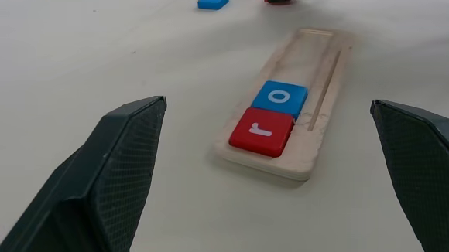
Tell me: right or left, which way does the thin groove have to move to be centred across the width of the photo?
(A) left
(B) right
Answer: A
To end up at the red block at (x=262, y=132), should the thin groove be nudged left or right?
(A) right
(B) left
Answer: B
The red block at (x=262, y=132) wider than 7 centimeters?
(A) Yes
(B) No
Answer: B
